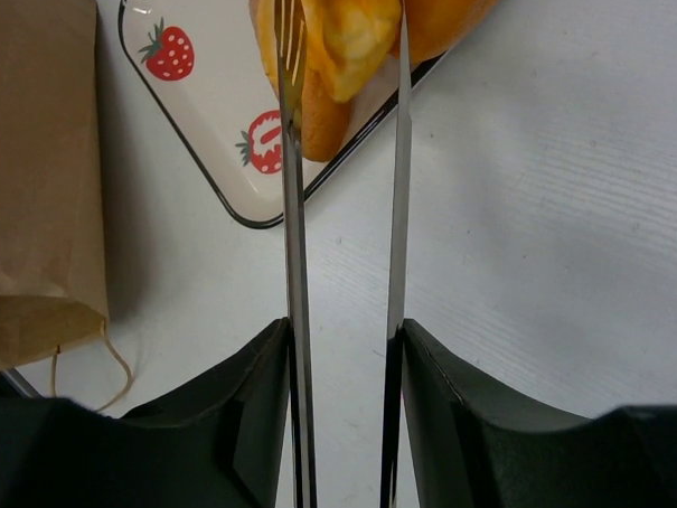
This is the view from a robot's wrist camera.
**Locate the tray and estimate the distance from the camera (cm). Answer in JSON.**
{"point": [208, 112], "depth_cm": 36.0}

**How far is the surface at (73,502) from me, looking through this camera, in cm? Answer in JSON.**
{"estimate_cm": 3.9}

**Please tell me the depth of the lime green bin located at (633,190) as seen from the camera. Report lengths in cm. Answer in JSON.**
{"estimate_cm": null}

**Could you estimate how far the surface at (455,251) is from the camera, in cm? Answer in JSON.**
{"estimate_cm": 26.7}

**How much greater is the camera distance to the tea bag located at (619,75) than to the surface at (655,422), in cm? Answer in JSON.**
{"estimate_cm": null}

